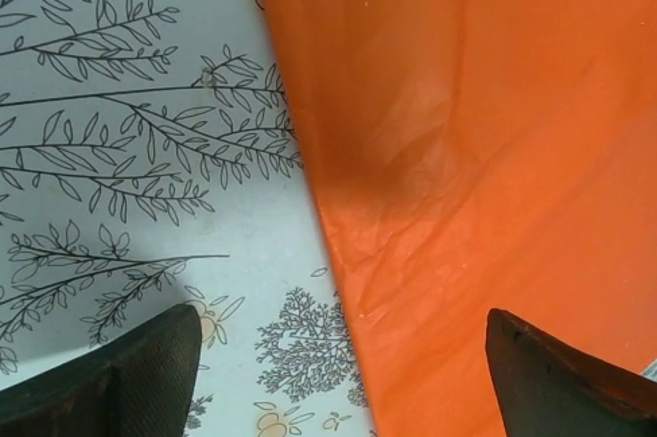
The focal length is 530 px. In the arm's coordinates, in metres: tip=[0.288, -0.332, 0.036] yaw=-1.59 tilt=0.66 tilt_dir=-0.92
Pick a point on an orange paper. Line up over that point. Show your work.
Orange paper: pixel (532, 108)
Going straight down, the gripper lands at: (303, 281)
Offset right in the image ≈ 0.087 m
Offset up in the image ≈ 0.046 m
Image right, in the arm's axes = (cos(yaw), sin(yaw)) = (cos(-1.59), sin(-1.59)) = (-0.019, -1.000)
Image up, in the arm's axes = (-sin(yaw), cos(yaw)) = (1.000, -0.019)
Move = offset right * image right + offset up * image up = 0.087 * (-0.019, -1.000) + 0.046 * (1.000, -0.019) = (0.044, -0.088) m
New position = tip + move = (0.288, -0.332) + (0.044, -0.088) = (0.332, -0.420) m
Distance to move = sqrt(0.044^2 + (-0.088)^2) = 0.098 m
Lined up before the move (within 0.02 m)? 0.098 >= 0.02, so no
